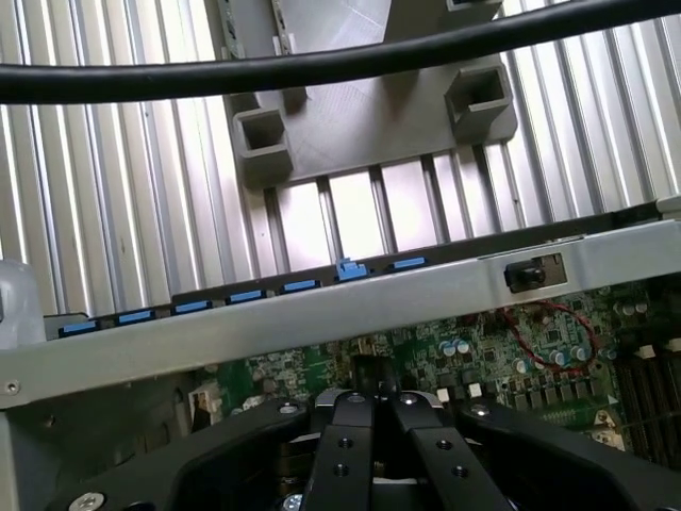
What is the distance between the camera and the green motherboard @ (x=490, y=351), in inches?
It's 11.0 in away.
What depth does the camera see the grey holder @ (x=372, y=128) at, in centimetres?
30.4 cm.
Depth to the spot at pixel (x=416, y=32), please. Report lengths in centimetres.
The camera is 26.2 cm from the spot at pixel (x=416, y=32).
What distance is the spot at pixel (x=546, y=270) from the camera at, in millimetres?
Roughly 133 mm.
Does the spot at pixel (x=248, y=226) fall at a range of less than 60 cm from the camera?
Yes
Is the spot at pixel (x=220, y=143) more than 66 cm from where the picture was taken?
No
